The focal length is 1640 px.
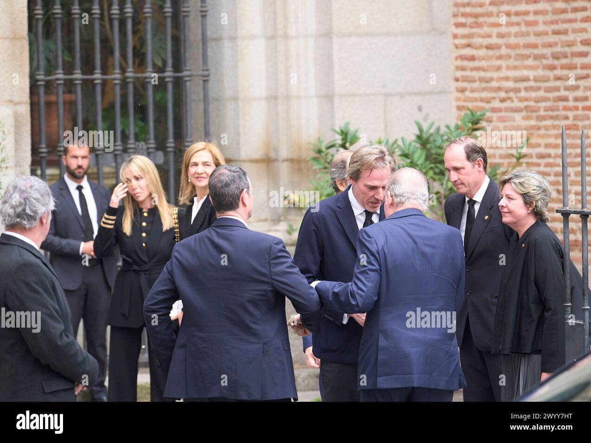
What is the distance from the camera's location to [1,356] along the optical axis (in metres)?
7.72

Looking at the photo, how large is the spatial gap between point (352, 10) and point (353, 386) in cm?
717

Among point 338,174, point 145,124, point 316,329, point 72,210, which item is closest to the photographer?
point 316,329

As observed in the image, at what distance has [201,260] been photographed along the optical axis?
305 inches

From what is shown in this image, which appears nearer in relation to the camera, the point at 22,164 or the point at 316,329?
the point at 316,329

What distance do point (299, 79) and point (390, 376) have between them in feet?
27.3

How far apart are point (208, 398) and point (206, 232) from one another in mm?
802

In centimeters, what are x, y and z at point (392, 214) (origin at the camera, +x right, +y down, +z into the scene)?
(48, -4, 803)

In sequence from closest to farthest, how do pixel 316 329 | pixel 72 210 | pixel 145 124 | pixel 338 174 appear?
pixel 316 329
pixel 338 174
pixel 72 210
pixel 145 124

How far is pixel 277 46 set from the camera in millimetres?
15648

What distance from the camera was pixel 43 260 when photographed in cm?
780

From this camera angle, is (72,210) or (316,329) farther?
(72,210)

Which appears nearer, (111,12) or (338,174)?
(338,174)

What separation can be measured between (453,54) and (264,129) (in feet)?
6.44

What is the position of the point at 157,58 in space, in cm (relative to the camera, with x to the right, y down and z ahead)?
(-142, -168, 1689)

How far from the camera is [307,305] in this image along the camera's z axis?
7805 millimetres

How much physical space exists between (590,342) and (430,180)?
5583 mm

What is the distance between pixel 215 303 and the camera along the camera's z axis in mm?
7679

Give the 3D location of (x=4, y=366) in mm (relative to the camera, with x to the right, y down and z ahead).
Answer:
(-1371, 683, 7726)

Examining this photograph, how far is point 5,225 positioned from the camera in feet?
25.9

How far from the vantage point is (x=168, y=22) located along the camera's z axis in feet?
48.9

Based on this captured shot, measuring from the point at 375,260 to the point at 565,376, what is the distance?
249 cm

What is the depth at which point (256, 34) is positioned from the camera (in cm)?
1560
